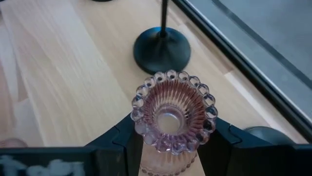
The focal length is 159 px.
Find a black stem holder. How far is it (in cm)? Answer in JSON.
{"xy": [162, 49], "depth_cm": 17.1}
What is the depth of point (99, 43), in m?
0.20
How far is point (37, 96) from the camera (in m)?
0.17
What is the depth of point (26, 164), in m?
0.03
